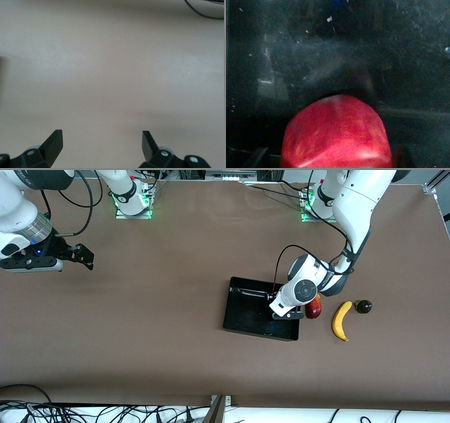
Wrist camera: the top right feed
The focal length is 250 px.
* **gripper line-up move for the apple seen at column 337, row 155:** Right by 0.4 centimetres; up by 1.9 centimetres
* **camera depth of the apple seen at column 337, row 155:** 12.4 centimetres
